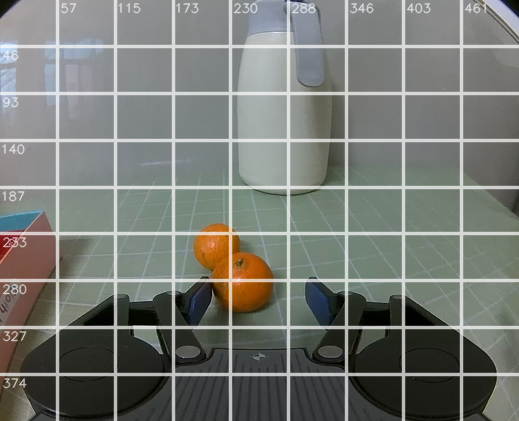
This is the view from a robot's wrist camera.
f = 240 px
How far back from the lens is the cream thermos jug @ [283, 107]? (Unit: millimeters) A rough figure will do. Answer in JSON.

{"answer_mm": 249}

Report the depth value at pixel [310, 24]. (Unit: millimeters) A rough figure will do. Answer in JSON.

{"answer_mm": 171}

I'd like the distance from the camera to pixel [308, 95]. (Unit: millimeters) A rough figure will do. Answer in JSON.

{"answer_mm": 241}

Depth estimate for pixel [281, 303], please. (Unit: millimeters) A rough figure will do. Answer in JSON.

{"answer_mm": 168}

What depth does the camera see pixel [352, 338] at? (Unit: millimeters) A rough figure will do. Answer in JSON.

{"answer_mm": 66}

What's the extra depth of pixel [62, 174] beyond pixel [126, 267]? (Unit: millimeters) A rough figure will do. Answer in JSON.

{"answer_mm": 175}

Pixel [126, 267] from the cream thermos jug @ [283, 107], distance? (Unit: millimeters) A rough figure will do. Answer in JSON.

{"answer_mm": 234}

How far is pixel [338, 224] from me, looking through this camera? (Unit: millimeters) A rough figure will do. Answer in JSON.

{"answer_mm": 254}

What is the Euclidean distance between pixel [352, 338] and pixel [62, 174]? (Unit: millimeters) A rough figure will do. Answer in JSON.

{"answer_mm": 554}

